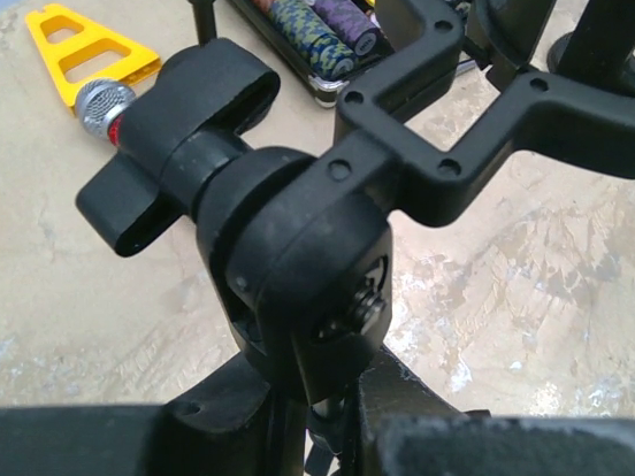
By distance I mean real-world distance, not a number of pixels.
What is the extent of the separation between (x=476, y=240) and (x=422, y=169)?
1.190ft

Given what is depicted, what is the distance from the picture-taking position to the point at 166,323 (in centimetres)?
37.9

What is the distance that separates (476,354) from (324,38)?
0.317 m

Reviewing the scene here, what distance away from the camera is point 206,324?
38.1cm

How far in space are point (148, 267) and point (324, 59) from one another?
0.801 ft

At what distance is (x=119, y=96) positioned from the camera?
0.417 metres

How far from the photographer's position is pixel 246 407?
75 millimetres

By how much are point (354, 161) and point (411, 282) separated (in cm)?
34.1

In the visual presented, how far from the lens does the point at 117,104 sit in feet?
1.360

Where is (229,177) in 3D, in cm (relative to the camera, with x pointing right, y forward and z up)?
(-1.3, 7.4, 0.9)

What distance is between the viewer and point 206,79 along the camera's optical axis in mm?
85

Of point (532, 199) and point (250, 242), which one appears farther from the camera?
point (532, 199)

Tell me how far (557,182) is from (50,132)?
1.550 feet

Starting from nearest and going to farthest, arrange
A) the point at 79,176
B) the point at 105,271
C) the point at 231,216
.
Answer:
the point at 231,216
the point at 105,271
the point at 79,176

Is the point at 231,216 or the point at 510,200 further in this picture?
the point at 510,200

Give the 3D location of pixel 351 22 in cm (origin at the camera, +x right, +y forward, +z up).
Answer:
(3.4, 48.1, 21.3)

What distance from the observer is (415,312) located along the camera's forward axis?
1.301 feet

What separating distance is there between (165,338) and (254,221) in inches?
12.95

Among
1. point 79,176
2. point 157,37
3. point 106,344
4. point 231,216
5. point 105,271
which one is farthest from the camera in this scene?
point 157,37

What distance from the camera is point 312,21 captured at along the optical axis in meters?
0.474

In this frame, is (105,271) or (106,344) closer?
(106,344)

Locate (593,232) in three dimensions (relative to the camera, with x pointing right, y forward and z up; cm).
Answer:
(25.8, 44.3, 0.5)

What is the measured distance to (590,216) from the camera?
17.77 inches
